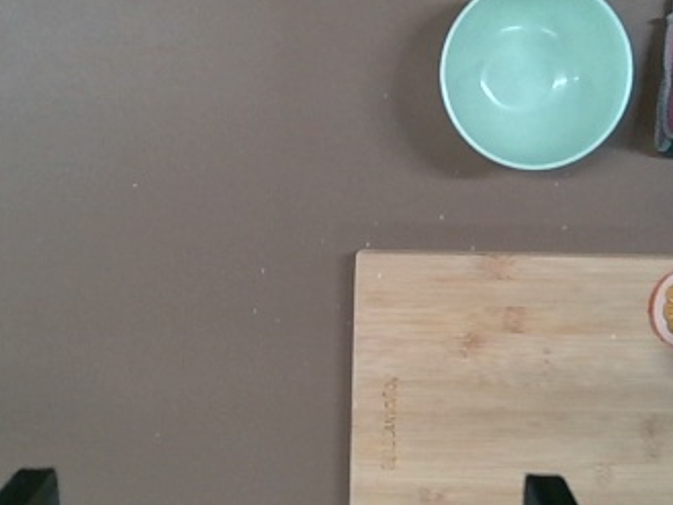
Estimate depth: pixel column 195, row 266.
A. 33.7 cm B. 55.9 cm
B.
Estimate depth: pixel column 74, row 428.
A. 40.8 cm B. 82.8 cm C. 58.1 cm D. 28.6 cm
C.
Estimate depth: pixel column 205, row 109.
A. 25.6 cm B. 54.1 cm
B.
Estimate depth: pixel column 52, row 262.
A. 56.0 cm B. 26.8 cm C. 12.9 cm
A.
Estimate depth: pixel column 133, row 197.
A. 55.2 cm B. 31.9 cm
A.
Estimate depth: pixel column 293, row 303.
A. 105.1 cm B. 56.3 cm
B.
